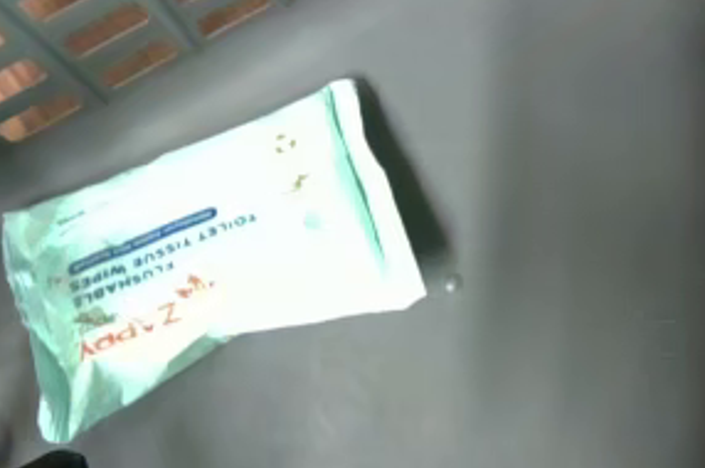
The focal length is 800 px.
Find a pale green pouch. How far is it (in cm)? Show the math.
Position in the image: (235, 240)
Endpoints: (28, 329), (388, 188)
Apparent size = sqrt((388 - 28)^2 + (329 - 188)^2) = 387 px
Actual size: about 12.2 cm
Depth = focal length * actual size / apparent size = 800 * 12.2 / 387 = 25.2 cm
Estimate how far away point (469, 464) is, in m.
0.271
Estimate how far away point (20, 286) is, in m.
0.257
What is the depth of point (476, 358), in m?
0.278
